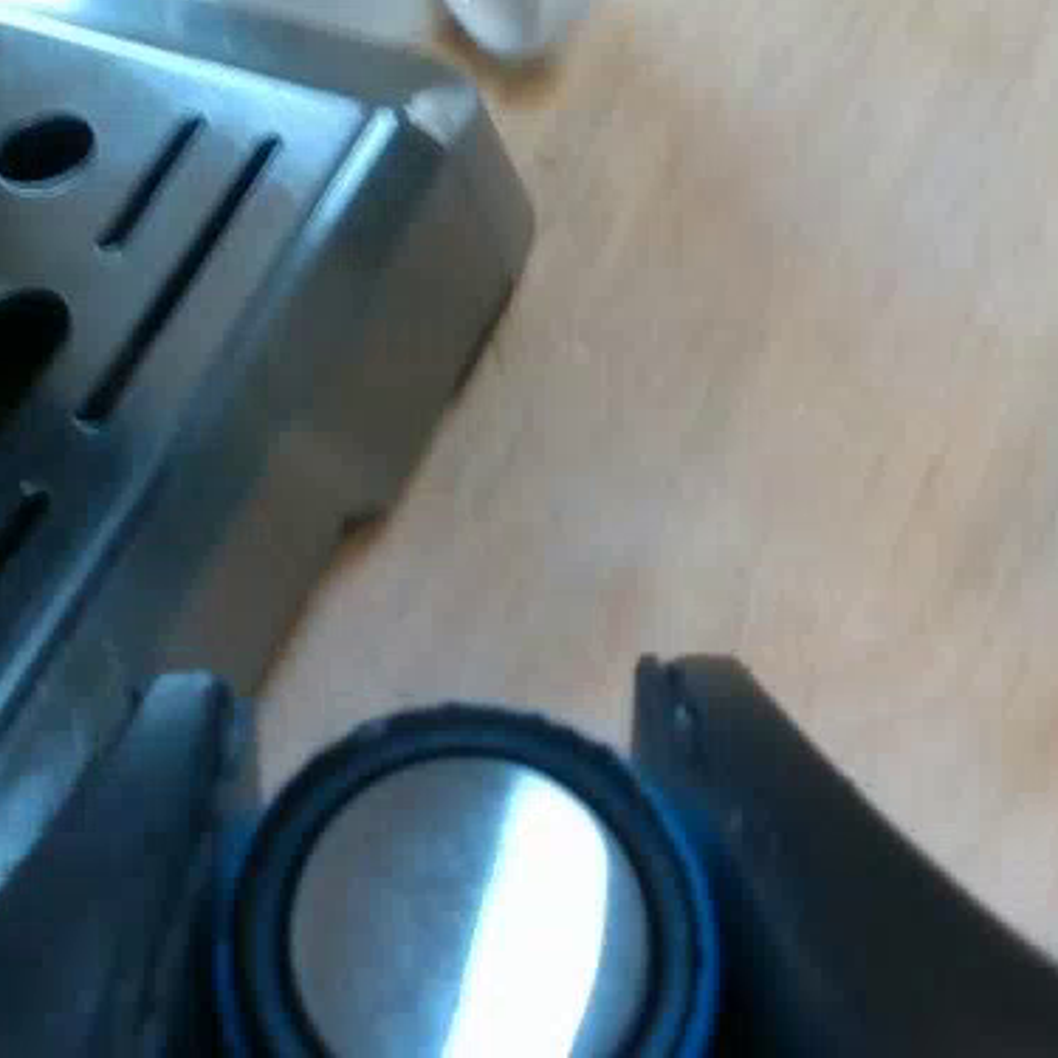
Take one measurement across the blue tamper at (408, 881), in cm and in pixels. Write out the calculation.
Actual size ~ 2.5 cm
Endpoints: (238, 881), (712, 881)
Size in pixels = 712 - 238 = 474 px
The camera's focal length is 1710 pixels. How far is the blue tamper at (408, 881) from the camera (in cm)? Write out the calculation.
Depth = focal length * actual size / size in pixels = 1710 * 2.5 / 474 = 9.0 cm
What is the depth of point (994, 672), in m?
0.290
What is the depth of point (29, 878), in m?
0.090
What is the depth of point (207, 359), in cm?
27.6
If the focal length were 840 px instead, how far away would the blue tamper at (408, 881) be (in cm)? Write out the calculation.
Depth = focal length * actual size / size in pixels = 840 * 2.5 / 474 = 4.4 cm
